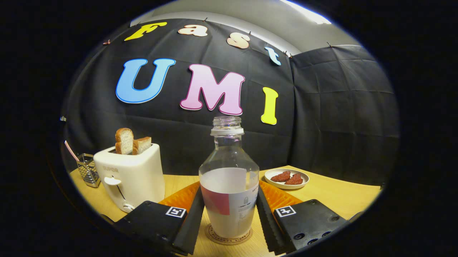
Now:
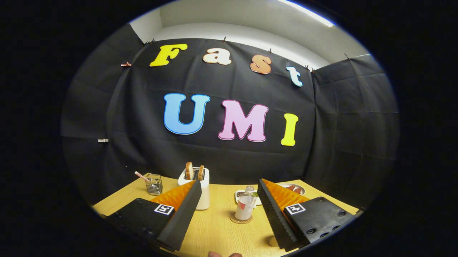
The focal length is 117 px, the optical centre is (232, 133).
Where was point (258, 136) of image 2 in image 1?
[232, 108]
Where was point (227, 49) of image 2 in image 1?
[205, 26]
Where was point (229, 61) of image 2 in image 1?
[205, 34]
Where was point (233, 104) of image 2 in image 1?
[203, 69]
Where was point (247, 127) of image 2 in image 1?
[219, 95]
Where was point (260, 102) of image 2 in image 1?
[235, 71]
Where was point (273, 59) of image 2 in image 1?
[252, 38]
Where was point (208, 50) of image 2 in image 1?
[186, 26]
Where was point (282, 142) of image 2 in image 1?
[263, 119]
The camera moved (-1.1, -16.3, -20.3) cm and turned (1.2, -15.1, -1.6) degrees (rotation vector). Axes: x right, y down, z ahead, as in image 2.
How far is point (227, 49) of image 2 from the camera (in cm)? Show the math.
In image 1: (205, 26)
Lens distortion: too large to triangulate
Depth ≈ 74.7 cm
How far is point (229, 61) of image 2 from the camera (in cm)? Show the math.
In image 1: (205, 34)
Lens distortion: too large to triangulate
Depth ≈ 75.7 cm
